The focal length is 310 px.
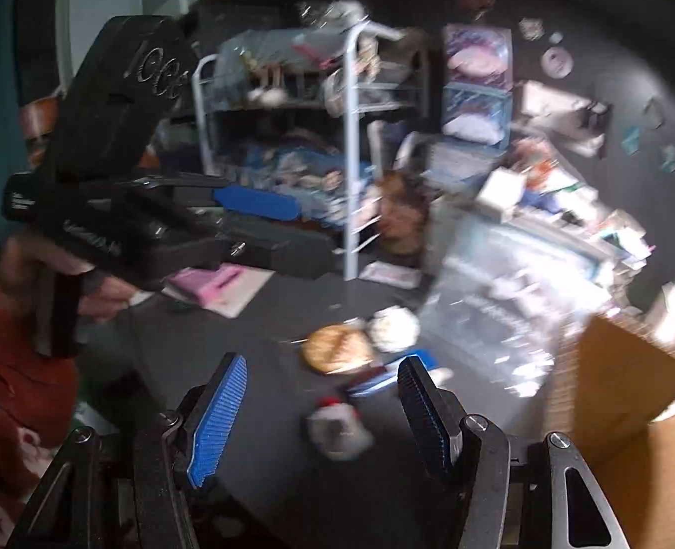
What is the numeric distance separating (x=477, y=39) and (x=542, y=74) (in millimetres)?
169

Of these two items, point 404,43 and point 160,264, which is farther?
point 404,43

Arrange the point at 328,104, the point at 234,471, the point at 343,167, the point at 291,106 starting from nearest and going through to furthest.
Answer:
the point at 234,471 < the point at 328,104 < the point at 291,106 < the point at 343,167

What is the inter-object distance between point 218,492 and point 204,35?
2.492 feet

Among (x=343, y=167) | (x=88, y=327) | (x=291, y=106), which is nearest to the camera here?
(x=88, y=327)

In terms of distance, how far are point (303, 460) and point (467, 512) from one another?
25.3 cm

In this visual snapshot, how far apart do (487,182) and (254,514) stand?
443 mm

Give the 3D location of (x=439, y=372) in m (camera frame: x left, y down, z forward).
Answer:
(-0.112, 0.105, 0.310)

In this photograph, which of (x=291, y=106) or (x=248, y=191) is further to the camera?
(x=291, y=106)

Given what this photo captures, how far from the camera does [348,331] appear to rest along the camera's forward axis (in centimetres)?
36.9

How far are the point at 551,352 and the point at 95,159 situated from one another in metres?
0.448

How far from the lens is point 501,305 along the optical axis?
34.6cm

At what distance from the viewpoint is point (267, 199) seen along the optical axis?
207mm

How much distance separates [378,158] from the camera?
0.489m

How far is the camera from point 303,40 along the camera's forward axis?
328 millimetres

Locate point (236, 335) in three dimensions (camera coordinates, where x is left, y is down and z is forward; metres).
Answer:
(0.133, 0.080, 0.387)

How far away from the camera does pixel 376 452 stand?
10.27 inches

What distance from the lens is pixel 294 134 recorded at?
0.501 metres

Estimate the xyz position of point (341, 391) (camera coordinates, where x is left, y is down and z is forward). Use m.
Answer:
(-0.005, 0.128, 0.321)

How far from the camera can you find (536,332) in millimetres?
319

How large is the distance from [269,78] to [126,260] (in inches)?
15.95

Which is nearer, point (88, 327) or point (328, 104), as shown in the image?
point (88, 327)

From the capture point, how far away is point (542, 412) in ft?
0.904
